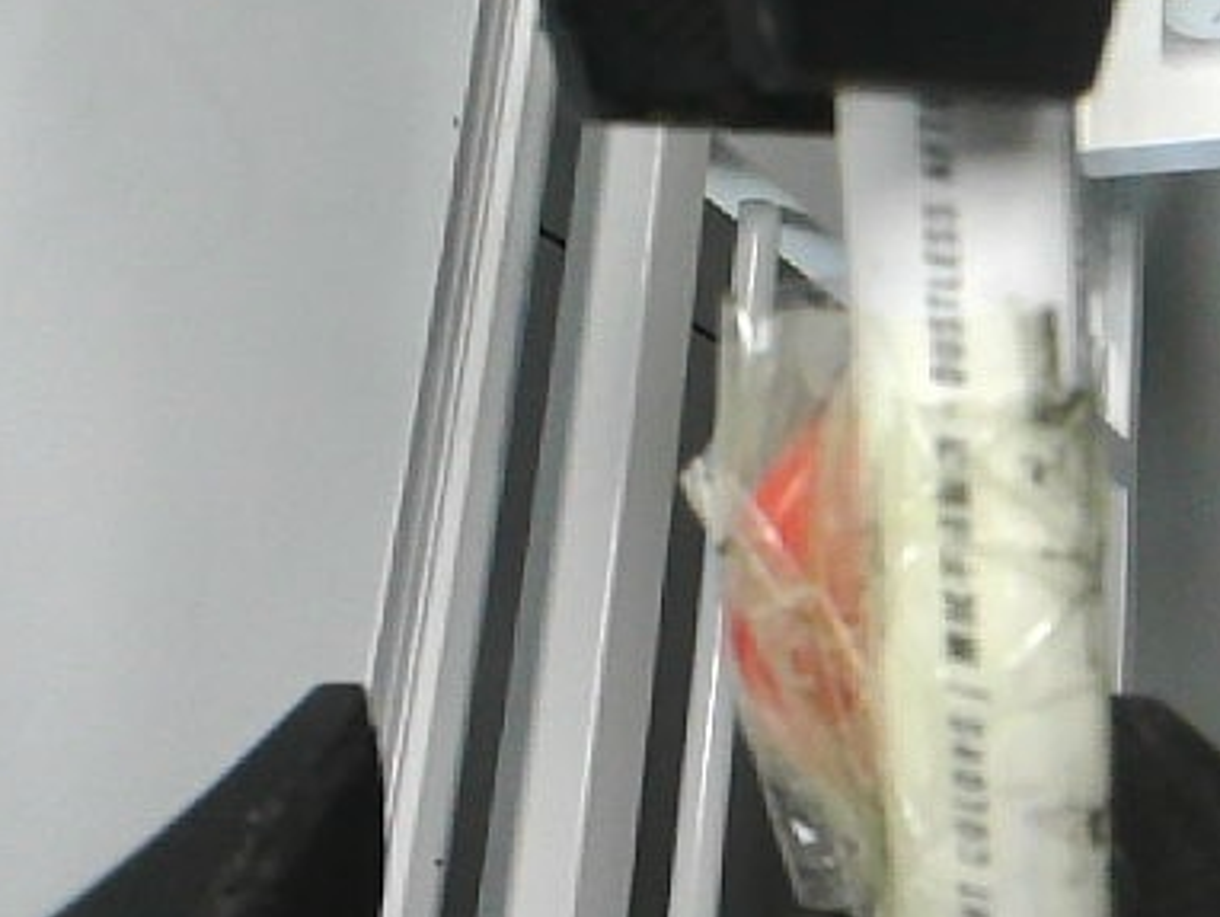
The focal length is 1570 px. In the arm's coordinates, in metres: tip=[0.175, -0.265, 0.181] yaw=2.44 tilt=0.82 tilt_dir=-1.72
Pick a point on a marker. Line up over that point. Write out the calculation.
Marker: at (985, 710)
Spot straight below the gripper: (734, 803)
Error right in the picture ≈ 0.024 m
Error up in the picture ≈ 0.006 m
Picture right, in the arm's axes = (cos(yaw), sin(yaw)) = (cos(2.44), sin(2.44)) = (-0.764, 0.645)
Picture up, in the arm's axes = (-sin(yaw), cos(yaw)) = (-0.645, -0.764)
Move = error right * picture right + error up * picture up = 0.024 * (-0.764, 0.645) + 0.006 * (-0.645, -0.764) = (-0.022, 0.011) m
New position = tip + move = (0.175, -0.265) + (-0.022, 0.011) = (0.153, -0.254) m
Length of the move = sqrt((-0.022)^2 + 0.011^2) = 0.025 m
Lined up already (within 0.02 m)? 0.025 >= 0.02, so no
